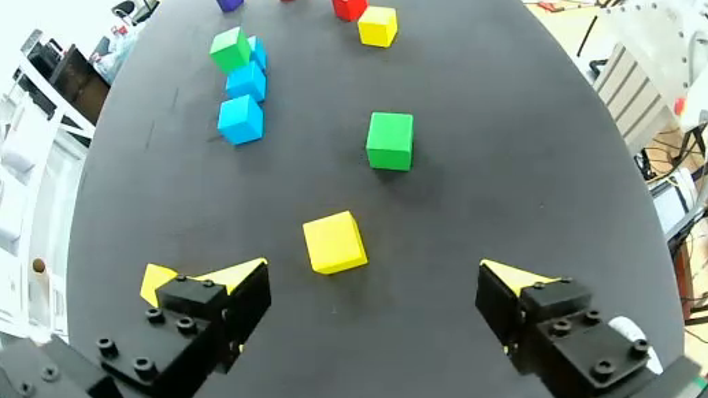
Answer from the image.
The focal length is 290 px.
Which way along the image's horizontal axis does the green cube at 390,131 need to go to meet the blue cube at 241,118? Reply with left or right.
Left
Suppose the fingers open to 1 cm. Is the green cube at 390,131 too wide to slip between them?
Yes
Going from the green cube at 390,131 to the yellow cube at 336,249, what are the camera-frame left/right, up/down and forward/back distances? Answer in centimeters. Round it.
3 cm left, 7 cm down, 3 cm back
So the gripper opens to 1 cm. Is the yellow cube at 336,249 too wide for it?
Yes
